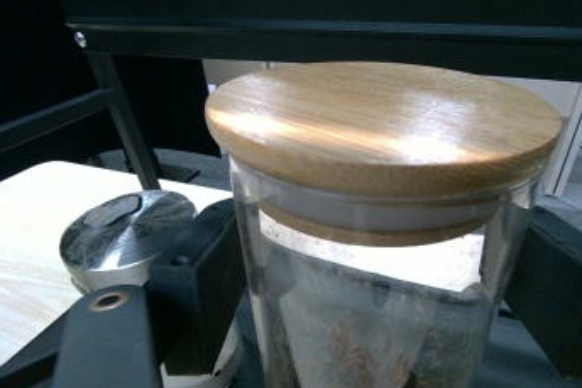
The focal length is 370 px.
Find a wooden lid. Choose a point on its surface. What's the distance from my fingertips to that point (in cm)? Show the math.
Where the fingertips would meet: pixel (365, 223), depth ≈ 11.2 cm
Wooden lid: pixel (395, 131), depth ≈ 5.0 cm
Forward = object depth - fingertip depth = 5.0 - 11.2 = -6.2 cm
Right of the fingertips ≈ -0.1 cm
Down from the fingertips ≈ -1.7 cm
Straight-line distance = √(forward² + right² + down²) = √((-6.2)² + (-0.1)² + (-1.7)²) = 6.4 cm
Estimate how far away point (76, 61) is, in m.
1.126
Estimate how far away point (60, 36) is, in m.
1.065
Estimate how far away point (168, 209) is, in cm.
16.6
